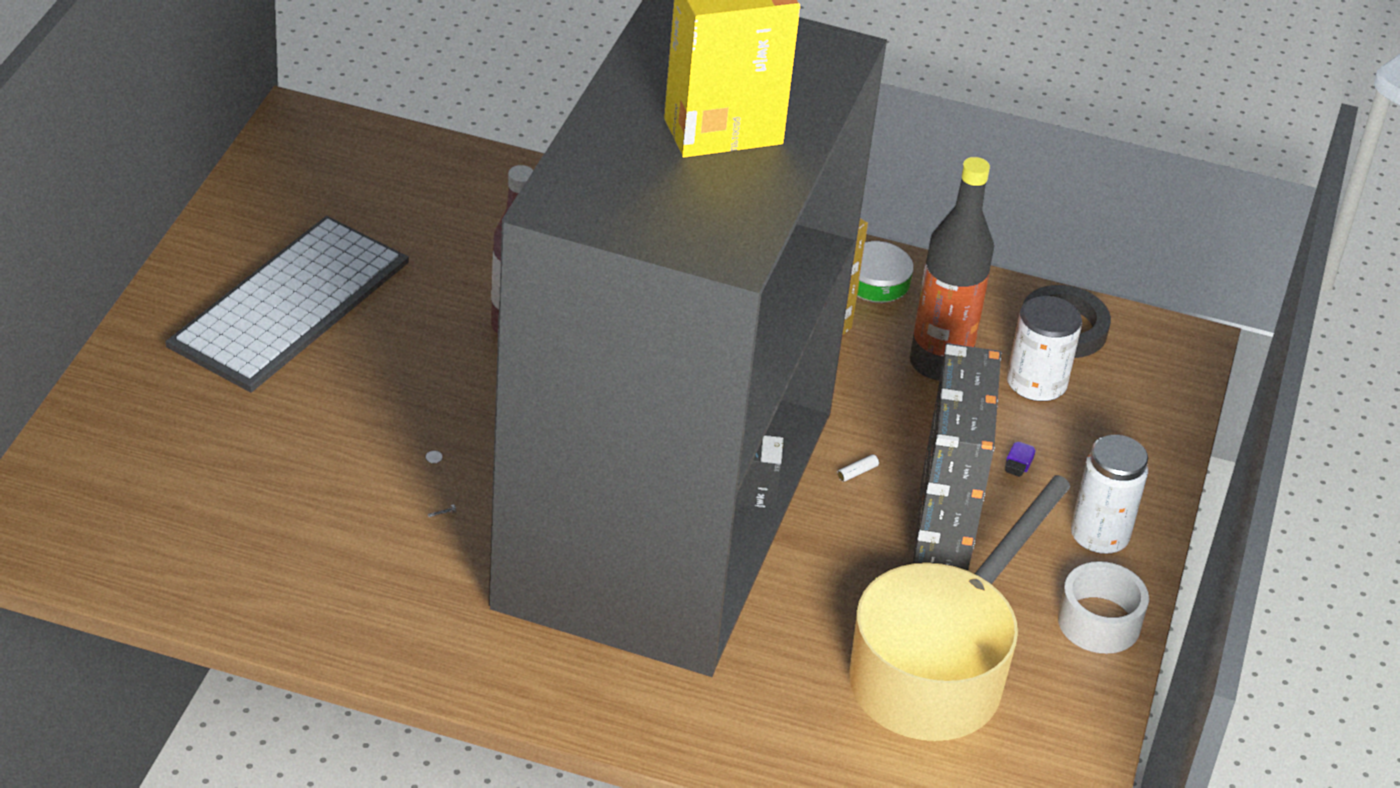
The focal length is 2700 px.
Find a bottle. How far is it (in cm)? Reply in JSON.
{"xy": [954, 275], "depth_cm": 315.8}
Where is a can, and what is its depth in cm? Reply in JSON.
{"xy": [1044, 348], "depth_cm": 319.6}
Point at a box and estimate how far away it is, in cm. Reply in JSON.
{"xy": [958, 456], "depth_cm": 289.2}
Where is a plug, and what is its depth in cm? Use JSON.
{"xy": [1019, 459], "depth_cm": 315.7}
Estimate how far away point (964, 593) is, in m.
2.922
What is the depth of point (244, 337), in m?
3.205
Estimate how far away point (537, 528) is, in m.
2.831
